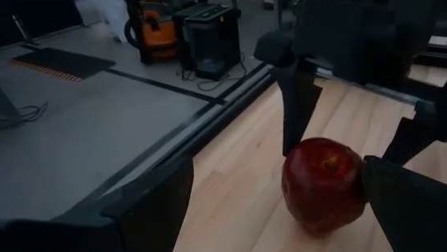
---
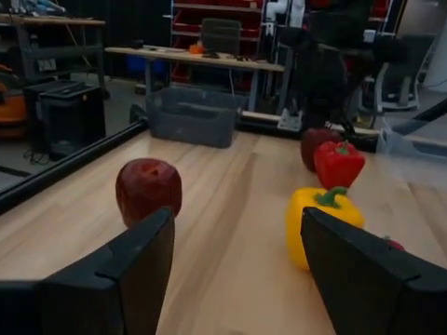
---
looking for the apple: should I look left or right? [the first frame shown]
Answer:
right
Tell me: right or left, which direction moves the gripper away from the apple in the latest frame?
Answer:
right
